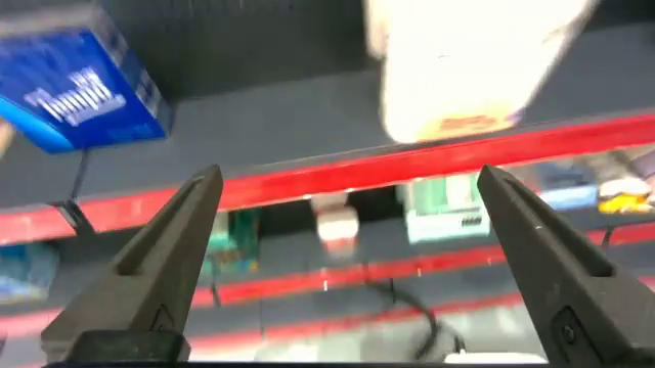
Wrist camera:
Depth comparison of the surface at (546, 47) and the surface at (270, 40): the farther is the surface at (270, 40).
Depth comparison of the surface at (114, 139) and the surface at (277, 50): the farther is the surface at (277, 50).
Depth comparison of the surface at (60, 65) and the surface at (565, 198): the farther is the surface at (565, 198).
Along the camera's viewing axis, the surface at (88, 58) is 32.3 centimeters out.
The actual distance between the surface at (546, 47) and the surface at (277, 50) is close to 33.2 centimeters.
